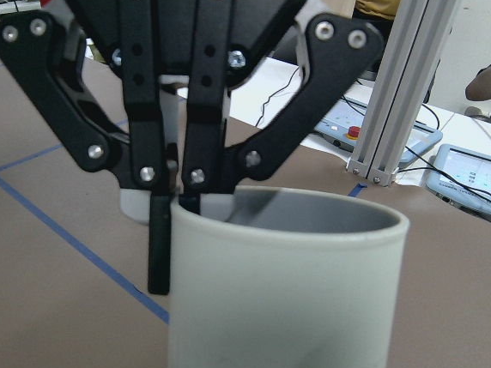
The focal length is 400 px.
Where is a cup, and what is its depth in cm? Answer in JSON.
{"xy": [283, 287], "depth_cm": 11.5}
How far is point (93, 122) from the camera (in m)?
0.148
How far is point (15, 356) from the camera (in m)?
0.336
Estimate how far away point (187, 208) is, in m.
0.144
